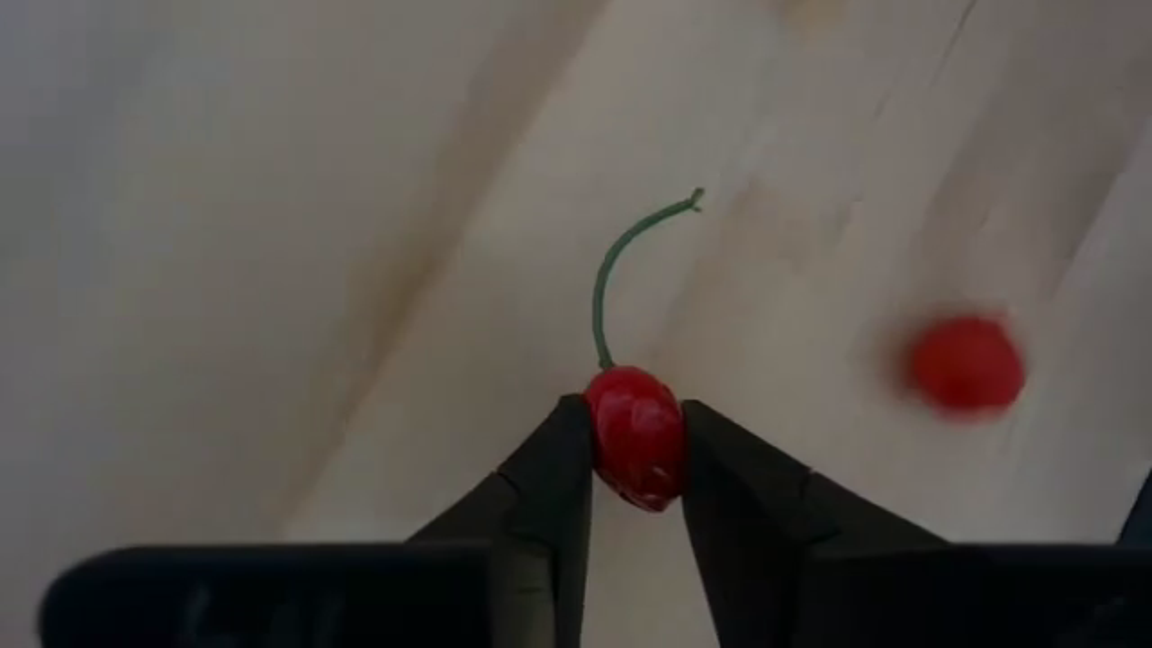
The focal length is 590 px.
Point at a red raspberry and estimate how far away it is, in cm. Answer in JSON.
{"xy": [967, 366], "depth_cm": 13.6}
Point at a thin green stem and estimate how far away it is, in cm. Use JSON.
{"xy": [603, 278], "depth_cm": 13.0}
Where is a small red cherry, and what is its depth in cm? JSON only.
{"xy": [630, 432], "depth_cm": 10.0}
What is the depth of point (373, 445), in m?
0.120
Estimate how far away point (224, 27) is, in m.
0.109
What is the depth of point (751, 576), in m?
0.071
